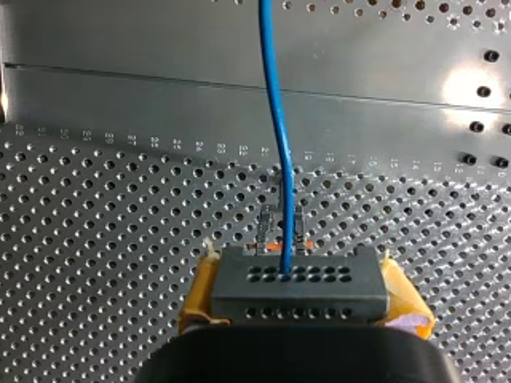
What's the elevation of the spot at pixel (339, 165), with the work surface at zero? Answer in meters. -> 0.000 metres
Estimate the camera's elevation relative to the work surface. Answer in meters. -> 0.432 metres
